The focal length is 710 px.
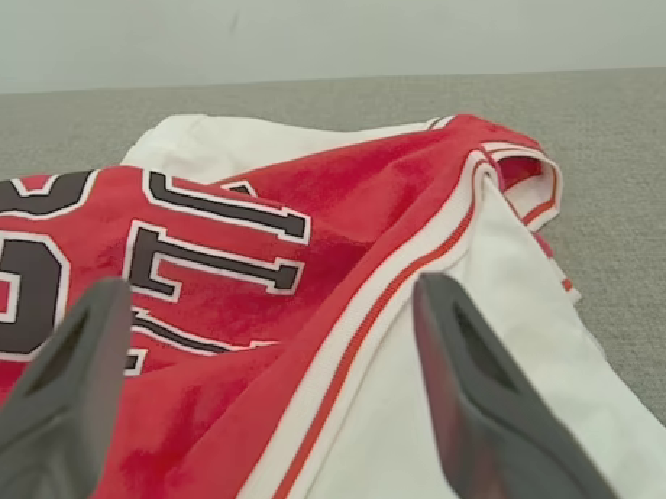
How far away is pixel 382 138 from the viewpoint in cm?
30.4

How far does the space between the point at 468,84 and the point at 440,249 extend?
0.869 feet

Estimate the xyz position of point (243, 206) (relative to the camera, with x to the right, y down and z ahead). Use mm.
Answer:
(-31, -15, 248)

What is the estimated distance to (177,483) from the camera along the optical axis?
192 millimetres

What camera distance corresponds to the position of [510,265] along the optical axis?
0.686ft

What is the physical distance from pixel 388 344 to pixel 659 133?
9.72 inches

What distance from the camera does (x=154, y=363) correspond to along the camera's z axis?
8.97 inches

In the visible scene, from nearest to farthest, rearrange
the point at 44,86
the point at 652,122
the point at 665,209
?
the point at 665,209
the point at 652,122
the point at 44,86

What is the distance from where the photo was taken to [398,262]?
220 millimetres

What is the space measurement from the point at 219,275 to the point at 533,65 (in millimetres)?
477

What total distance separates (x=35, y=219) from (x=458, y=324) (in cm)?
18.2

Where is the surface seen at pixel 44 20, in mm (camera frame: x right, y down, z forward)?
(-265, -211, 645)

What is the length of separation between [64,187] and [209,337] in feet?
0.243

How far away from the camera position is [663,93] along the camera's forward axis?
43.3cm

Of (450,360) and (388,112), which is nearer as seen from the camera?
(450,360)

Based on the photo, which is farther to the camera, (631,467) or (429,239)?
(429,239)

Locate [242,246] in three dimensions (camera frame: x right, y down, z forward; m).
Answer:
(-0.031, -0.001, 0.244)

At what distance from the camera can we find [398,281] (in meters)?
0.215

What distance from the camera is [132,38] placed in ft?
2.127

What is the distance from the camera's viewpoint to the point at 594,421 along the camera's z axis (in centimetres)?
19.9

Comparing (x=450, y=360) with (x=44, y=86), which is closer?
(x=450, y=360)

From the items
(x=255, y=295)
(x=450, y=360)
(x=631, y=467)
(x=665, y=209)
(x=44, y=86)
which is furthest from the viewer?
(x=44, y=86)

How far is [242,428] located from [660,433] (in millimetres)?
119
